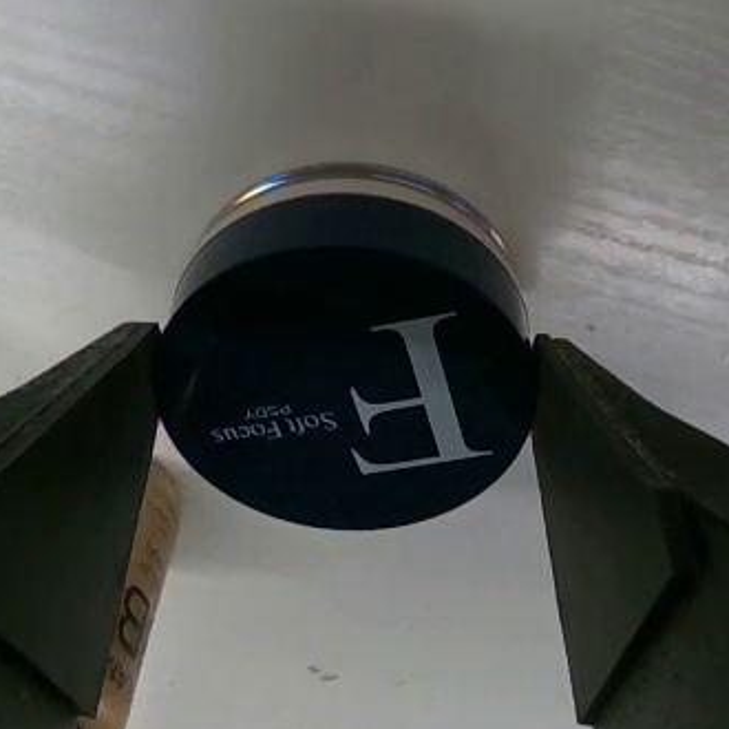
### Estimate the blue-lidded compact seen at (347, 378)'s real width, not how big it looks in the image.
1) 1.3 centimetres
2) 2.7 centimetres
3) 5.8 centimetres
3) 5.8 centimetres

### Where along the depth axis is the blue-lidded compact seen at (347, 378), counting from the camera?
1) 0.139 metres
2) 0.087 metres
1) 0.139 metres

